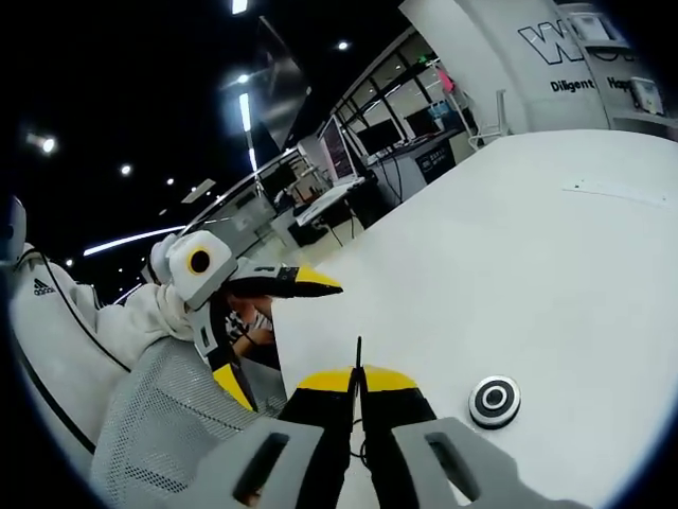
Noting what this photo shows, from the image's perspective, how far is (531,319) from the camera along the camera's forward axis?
15.9 cm

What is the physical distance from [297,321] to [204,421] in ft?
0.83

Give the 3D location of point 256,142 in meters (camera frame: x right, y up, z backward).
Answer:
(-2.001, 2.576, -4.109)

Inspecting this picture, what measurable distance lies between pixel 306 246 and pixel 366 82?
11.670ft

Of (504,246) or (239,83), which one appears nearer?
(504,246)

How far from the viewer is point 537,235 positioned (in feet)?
0.76

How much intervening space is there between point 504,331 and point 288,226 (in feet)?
13.38

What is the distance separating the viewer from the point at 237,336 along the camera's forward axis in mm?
783

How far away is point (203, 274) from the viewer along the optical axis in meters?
0.19

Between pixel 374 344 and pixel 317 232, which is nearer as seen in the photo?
pixel 374 344

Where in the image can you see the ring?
(359, 355)

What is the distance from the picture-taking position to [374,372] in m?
0.10

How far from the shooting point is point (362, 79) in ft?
10.99

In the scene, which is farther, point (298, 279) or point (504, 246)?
point (504, 246)

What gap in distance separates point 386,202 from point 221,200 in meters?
4.18

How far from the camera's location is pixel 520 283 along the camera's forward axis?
0.20 m

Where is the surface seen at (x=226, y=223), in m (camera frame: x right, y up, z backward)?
(-2.895, 0.894, -4.692)

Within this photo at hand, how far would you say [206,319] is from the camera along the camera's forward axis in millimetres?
187
